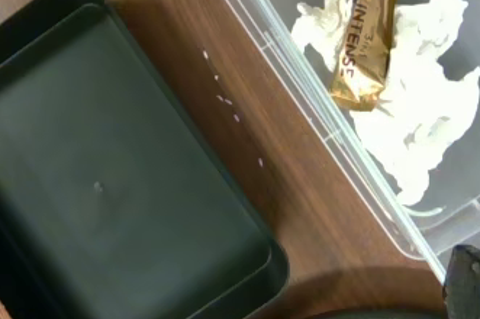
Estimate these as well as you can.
how far do I still have to push forward to be even with the white tissue at (421, 119)
I need it in millimeters. Just the number.

231

The gripper needs to line up with the brown stick packet at (360, 77); what side-to-side move does that take? I need it in millimeters. Just the number. Use signs: + is right.

98

sideways offset the white tissue at (421, 119) vs gripper
I need it in millimeters. Just the number. Count right as positive.

145

how far is the shallow black tray at (80, 186) away from the gripper tips
I need it in millimeters. Just the number.

297

